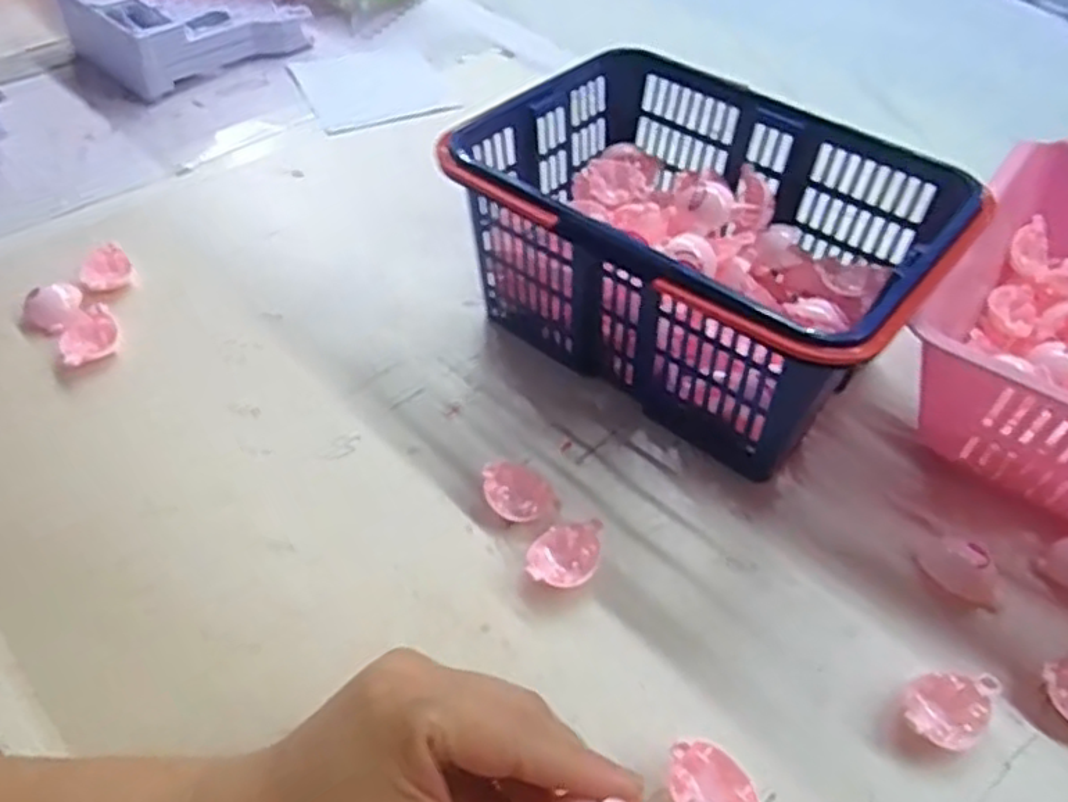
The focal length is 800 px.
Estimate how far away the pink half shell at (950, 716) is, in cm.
31.7
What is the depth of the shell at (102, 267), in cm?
48.5
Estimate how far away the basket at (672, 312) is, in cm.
43.1
